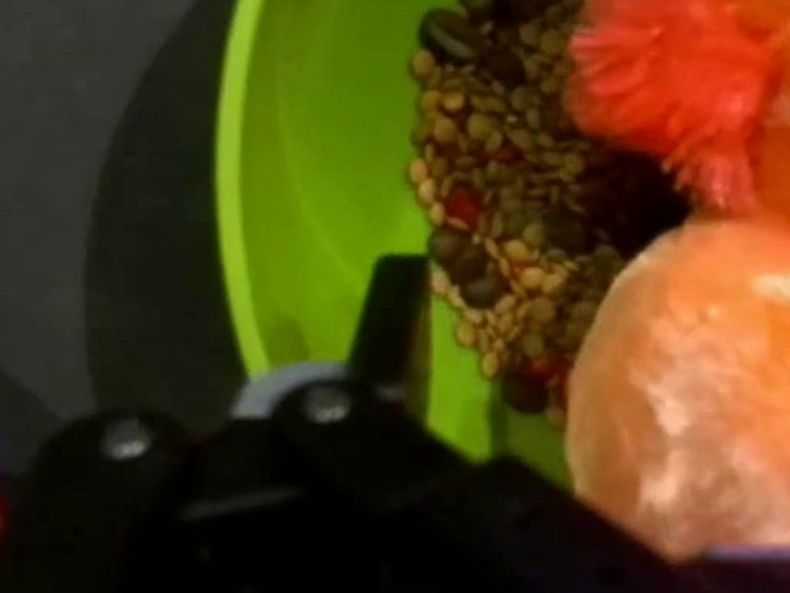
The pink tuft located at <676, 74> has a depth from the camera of 18.6 cm.
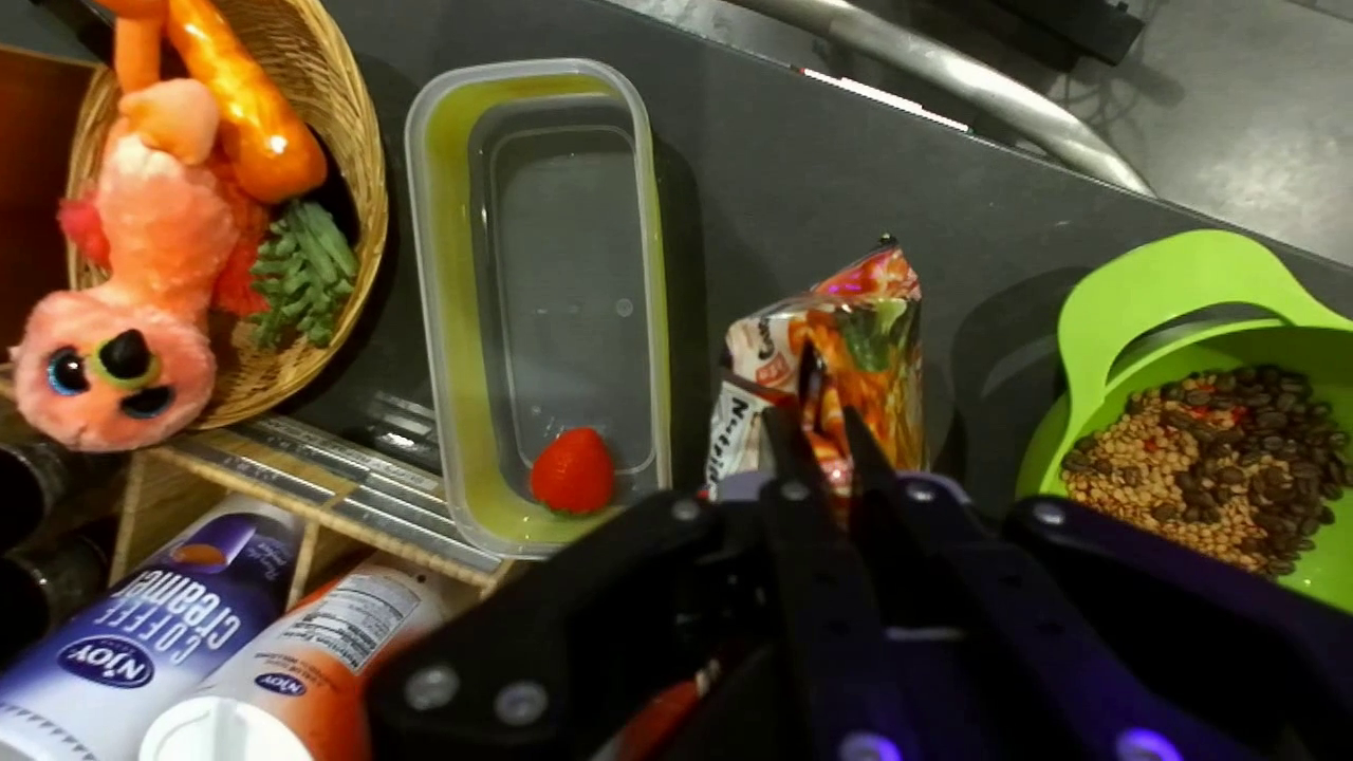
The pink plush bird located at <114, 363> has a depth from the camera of 32.5 cm.
